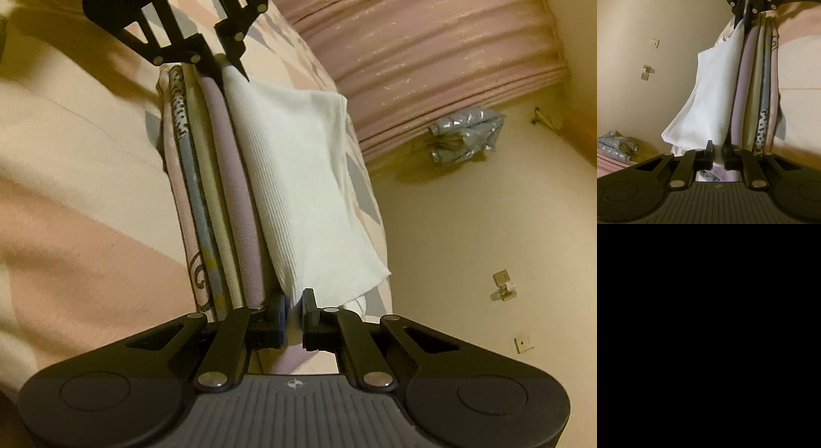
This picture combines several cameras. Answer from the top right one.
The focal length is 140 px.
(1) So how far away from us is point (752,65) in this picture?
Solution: Estimated at 13.7 cm.
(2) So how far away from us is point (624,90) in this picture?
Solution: Estimated at 154.0 cm.
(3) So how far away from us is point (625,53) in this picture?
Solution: Estimated at 130.4 cm.
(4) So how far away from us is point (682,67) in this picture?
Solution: Estimated at 149.7 cm.
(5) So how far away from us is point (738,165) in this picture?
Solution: Estimated at 9.3 cm.
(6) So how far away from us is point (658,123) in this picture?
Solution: Estimated at 184.9 cm.
